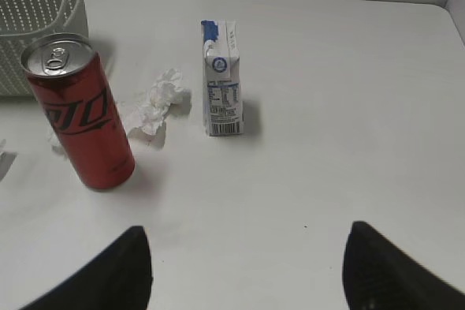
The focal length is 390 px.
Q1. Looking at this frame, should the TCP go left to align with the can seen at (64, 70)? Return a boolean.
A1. True

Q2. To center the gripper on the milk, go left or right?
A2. Left

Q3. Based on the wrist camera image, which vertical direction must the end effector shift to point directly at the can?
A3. Up

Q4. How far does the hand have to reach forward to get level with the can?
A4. Approx. 18.8 centimetres

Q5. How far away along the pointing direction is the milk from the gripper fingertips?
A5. Approx. 29.1 centimetres

